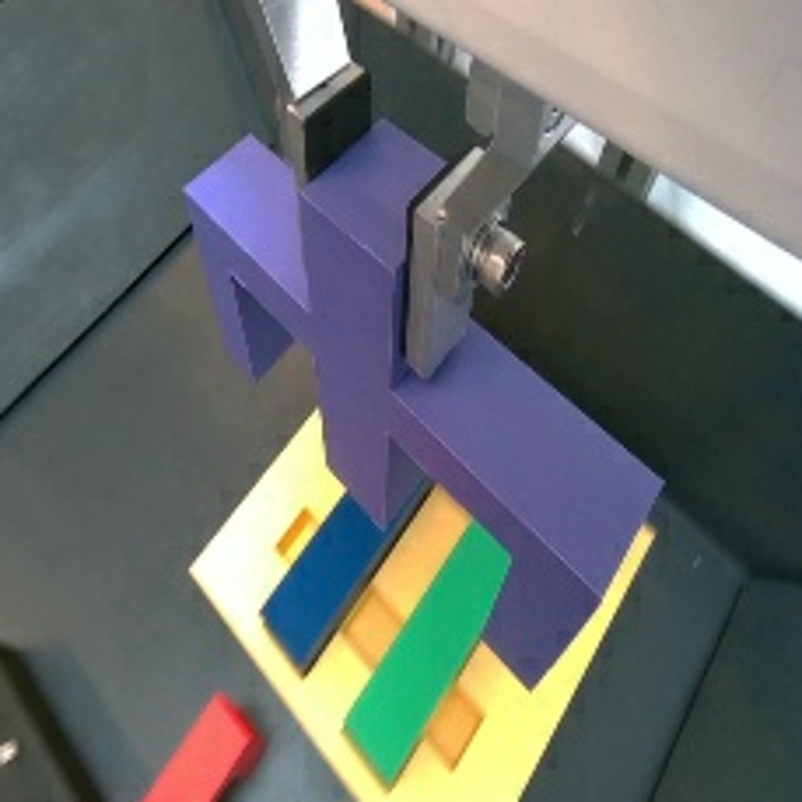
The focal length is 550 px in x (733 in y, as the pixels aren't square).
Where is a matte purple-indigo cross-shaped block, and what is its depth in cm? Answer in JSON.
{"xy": [320, 267], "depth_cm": 14.2}
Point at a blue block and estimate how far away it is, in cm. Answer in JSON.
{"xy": [323, 583], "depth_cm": 34.7}
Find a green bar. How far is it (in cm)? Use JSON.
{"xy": [436, 642], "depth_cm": 33.3}
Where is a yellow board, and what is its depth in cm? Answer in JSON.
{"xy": [485, 744], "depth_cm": 33.6}
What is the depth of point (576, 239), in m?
0.41
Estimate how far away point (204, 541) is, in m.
0.44
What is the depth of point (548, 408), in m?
0.14
